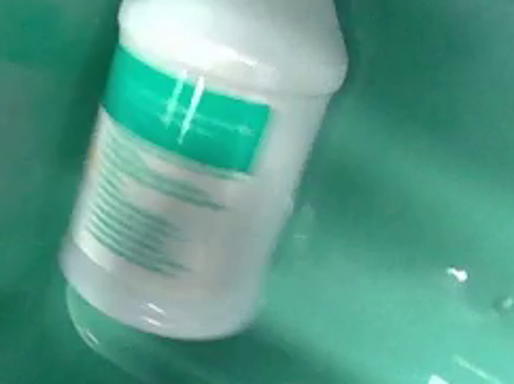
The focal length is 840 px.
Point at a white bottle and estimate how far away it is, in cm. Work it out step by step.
Pixel: (230, 56)
Opposite edges: (120, 41), (323, 112)
Apparent span = √((323 − 120)² + (112 − 41)²) = 215 px
Real span ≈ 4.1 cm
Depth = focal length × real span / apparent span = 840 × 4.1 / 215 = 16.0 cm
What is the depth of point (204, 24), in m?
0.148
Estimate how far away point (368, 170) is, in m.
0.191
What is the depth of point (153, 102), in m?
0.154
